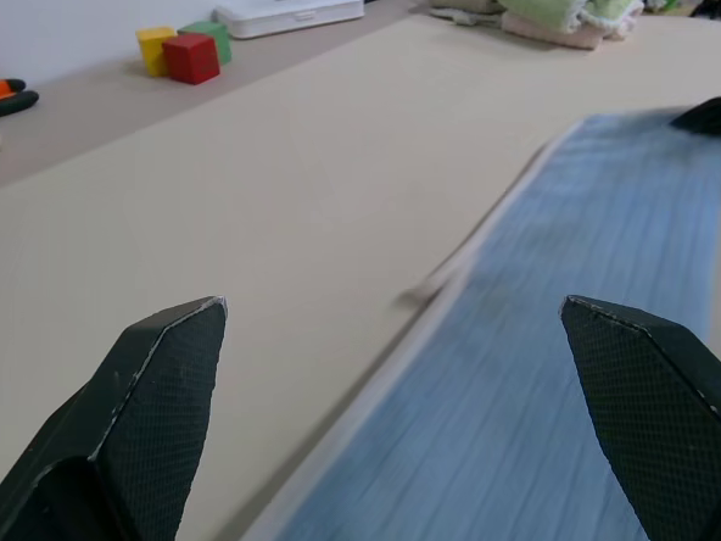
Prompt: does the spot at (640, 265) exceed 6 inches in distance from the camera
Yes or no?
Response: yes

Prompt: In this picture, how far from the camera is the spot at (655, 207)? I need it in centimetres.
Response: 29.6 centimetres.

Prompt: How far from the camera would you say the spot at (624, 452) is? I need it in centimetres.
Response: About 8.0 centimetres from the camera.

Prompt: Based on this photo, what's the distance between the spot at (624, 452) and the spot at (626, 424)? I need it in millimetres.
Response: My estimate is 5 millimetres.

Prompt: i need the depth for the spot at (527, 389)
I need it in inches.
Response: Looks like 7.6 inches.

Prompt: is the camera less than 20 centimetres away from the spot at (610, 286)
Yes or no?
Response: no

